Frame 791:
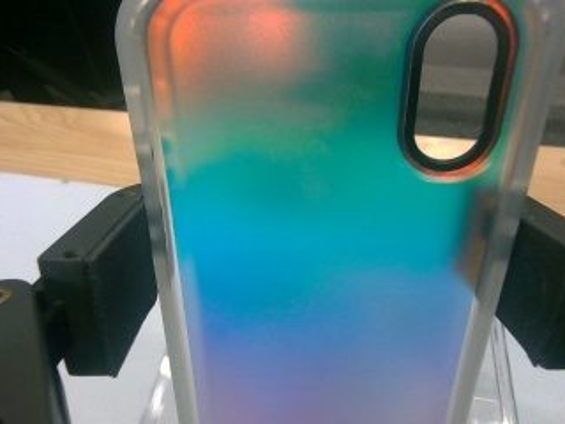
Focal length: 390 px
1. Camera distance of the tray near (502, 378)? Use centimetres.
Close to 17.1 centimeters.
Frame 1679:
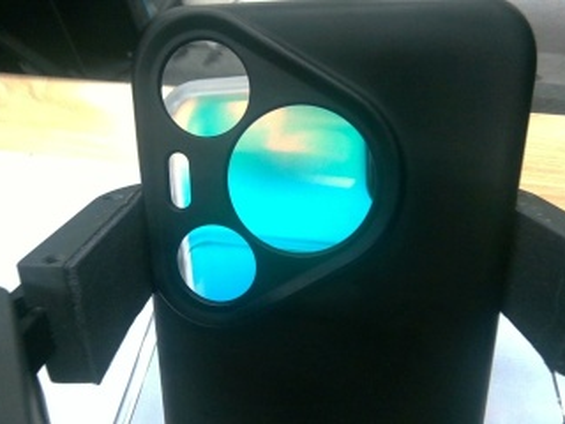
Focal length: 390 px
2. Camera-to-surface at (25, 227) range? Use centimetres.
21.4 centimeters from the camera.
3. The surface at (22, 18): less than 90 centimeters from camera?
no
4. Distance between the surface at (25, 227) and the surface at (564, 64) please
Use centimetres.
Straight line: 163.5 centimeters.
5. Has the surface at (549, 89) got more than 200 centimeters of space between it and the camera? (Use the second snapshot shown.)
no
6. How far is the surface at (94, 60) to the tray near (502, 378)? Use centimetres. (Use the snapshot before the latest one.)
Close to 140.0 centimeters.
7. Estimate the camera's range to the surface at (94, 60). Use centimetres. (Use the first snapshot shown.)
Looks like 123.8 centimeters.
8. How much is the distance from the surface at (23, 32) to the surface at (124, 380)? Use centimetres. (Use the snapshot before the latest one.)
Just about 135.4 centimeters.
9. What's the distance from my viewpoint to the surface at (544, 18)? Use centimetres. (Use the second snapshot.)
Its depth is about 140.9 centimeters.
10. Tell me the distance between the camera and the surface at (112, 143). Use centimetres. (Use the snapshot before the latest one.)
33.1 centimeters or so.
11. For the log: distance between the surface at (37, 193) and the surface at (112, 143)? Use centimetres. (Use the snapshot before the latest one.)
I get 7.9 centimeters.
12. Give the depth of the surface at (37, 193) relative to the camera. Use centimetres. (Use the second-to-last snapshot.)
About 27.2 centimeters from the camera.
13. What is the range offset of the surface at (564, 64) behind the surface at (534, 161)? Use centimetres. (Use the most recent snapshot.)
My estimate is 105.7 centimeters.
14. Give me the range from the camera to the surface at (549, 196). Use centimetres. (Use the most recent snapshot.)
Close to 22.8 centimeters.
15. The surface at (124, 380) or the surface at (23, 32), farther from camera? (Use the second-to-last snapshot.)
It's the surface at (23, 32).
